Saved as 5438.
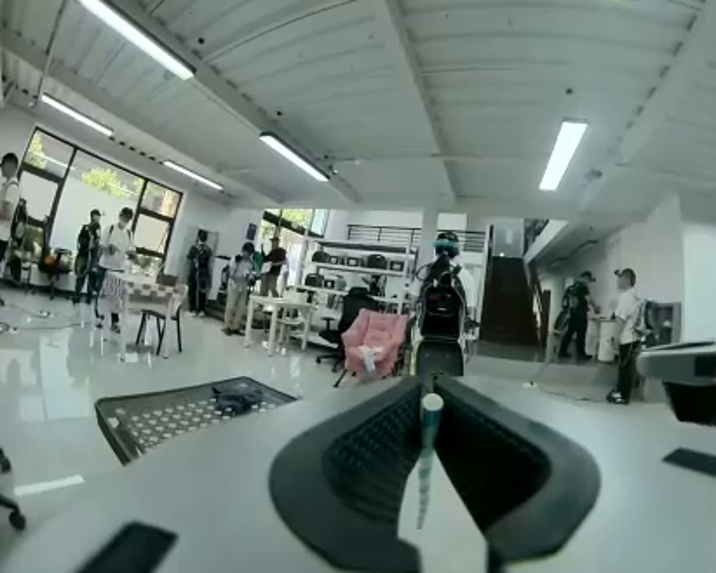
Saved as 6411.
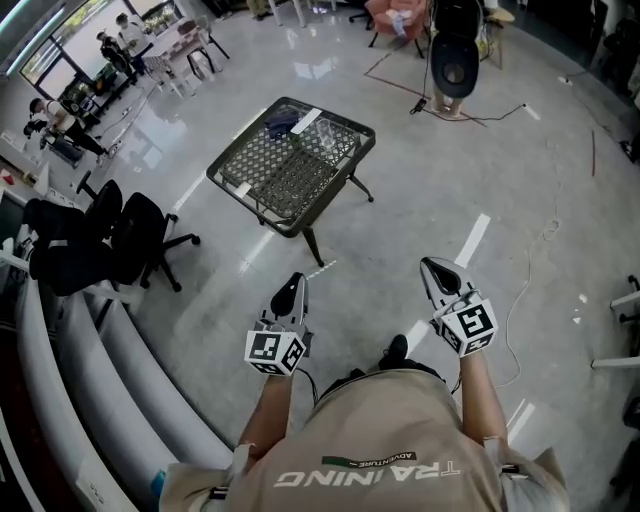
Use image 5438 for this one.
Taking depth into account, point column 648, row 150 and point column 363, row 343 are 399 cm apart.
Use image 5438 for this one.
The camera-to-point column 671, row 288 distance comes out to 198 cm.
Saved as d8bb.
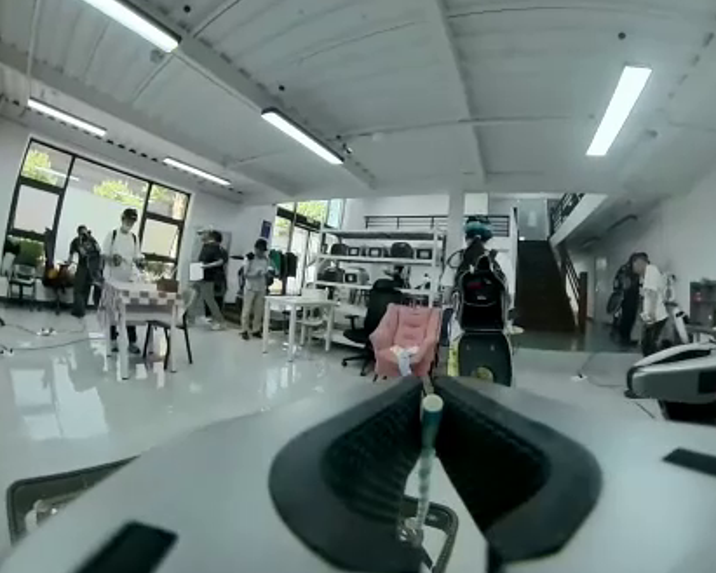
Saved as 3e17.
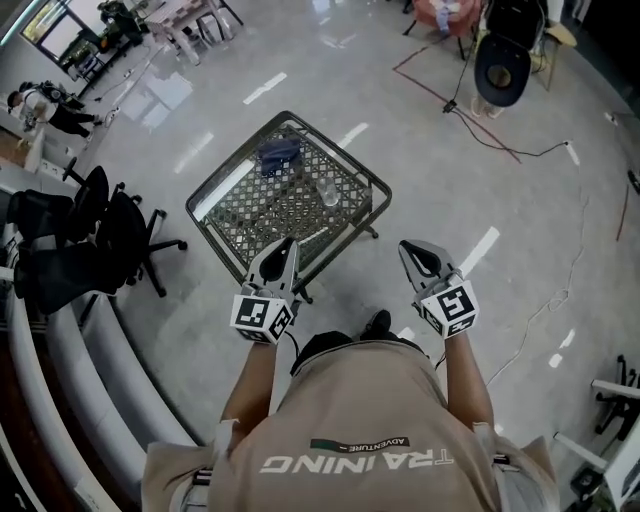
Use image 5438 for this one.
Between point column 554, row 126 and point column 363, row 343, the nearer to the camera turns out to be point column 554, row 126.
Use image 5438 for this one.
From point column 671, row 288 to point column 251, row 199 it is 780 cm.
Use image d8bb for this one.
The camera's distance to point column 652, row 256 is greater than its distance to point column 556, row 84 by 131 cm.
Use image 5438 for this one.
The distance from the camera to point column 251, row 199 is 571 cm.
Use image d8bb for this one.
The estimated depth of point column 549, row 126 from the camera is 197 cm.
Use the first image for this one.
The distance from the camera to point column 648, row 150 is 140 cm.
